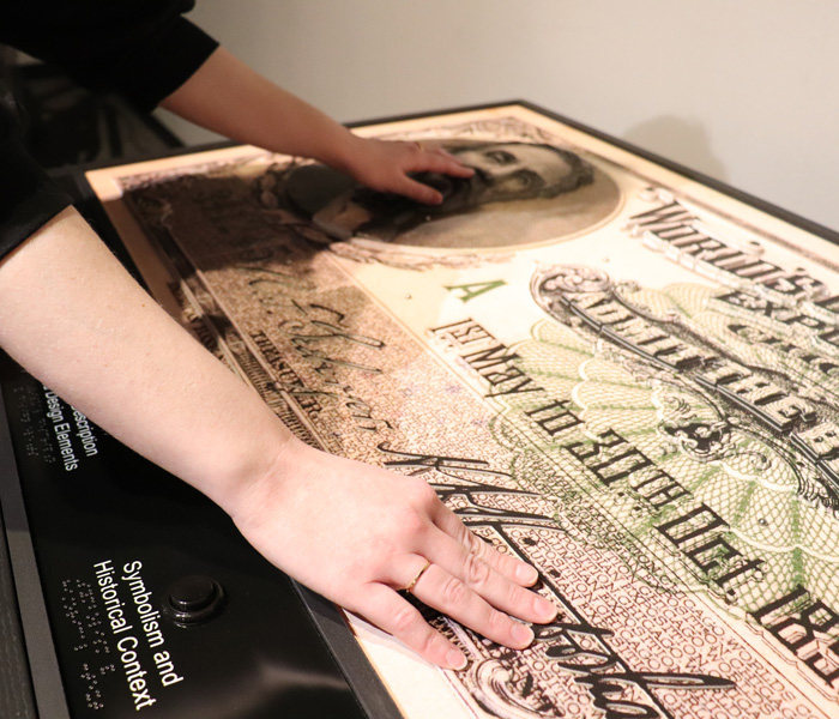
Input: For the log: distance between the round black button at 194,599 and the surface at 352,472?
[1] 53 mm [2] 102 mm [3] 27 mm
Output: [2]
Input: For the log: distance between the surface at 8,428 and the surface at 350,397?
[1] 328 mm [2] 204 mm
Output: [2]
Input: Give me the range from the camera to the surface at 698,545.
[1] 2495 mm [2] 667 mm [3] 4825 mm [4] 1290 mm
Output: [2]
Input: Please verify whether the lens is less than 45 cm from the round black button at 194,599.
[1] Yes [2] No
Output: [2]
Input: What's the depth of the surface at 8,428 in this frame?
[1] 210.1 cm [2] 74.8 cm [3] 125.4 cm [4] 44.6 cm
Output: [2]
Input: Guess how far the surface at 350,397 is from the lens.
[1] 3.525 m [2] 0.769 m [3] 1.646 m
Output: [2]
